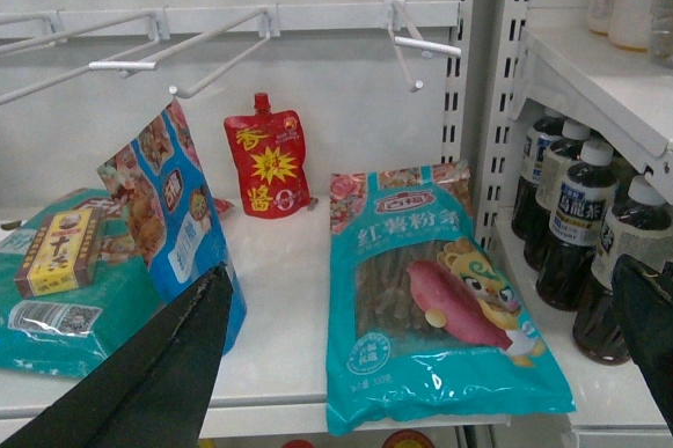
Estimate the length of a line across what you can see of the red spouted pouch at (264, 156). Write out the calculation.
True size ~ 9.4 cm
Edge pixels: (235, 163), (305, 147)
Size in pixels = sqrt((305 - 235)**2 + (163 - 147)**2) = 72 px
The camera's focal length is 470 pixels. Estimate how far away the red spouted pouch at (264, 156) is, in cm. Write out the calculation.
Distance = focal length * true size / size in pixels = 470 * 9.4 / 72 = 61.4 cm
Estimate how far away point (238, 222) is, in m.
0.644
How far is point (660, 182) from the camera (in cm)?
29.9
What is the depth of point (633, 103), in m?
0.345
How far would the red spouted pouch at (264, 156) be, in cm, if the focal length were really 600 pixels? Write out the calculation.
Distance = focal length * true size / size in pixels = 600 * 9.4 / 72 = 78.3 cm
